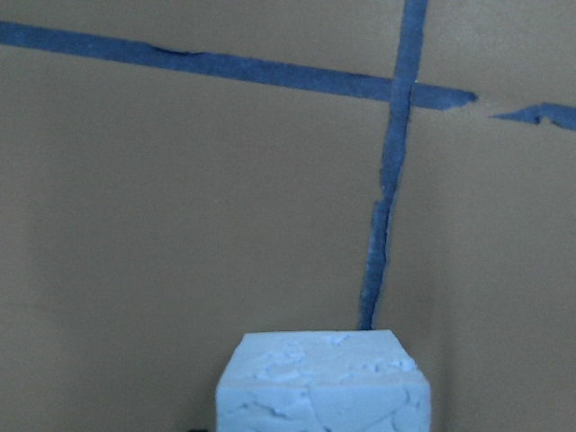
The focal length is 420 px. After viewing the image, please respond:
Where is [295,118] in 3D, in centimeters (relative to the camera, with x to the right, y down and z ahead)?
(0.3, -4.1, 17.9)

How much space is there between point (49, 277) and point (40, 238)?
0.058 ft

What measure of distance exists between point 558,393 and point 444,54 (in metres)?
0.15

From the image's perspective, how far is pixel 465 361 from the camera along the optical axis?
0.18 meters

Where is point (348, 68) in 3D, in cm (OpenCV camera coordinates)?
(2.6, -6.3, 17.9)

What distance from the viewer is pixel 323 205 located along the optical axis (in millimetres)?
179

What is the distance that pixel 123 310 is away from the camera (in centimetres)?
18.0

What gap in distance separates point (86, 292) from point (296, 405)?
112 millimetres

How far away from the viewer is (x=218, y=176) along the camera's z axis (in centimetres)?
17.9

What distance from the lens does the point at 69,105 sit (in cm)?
18.0

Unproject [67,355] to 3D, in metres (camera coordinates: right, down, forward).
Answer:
(-0.096, 0.061, 0.180)

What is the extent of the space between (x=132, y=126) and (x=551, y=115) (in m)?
0.18

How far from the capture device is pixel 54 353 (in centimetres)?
18.0

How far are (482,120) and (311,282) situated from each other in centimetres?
10.1

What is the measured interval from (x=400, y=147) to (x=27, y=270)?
0.558 feet

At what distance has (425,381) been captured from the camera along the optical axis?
12.0 cm

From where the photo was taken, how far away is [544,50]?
0.586ft

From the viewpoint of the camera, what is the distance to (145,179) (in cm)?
18.0
